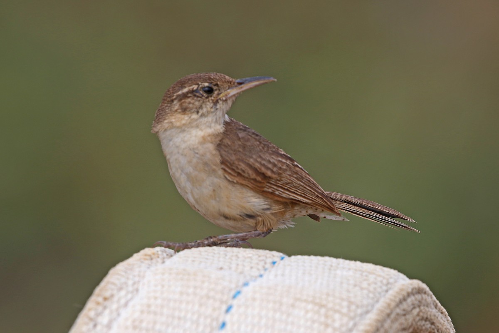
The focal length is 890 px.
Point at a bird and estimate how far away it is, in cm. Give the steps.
Location: (241, 167)
Opposite edges: (157, 109), (416, 230)
Apparent span = √((416 − 157)² + (230 − 109)²) = 286 px
True span ≈ 9.0 cm
Distance from the camera = focal length × true span / apparent span = 890 × 9.0 / 286 = 28.0 cm
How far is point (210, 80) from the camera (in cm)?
27.9
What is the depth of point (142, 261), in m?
0.22
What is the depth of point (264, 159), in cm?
28.3
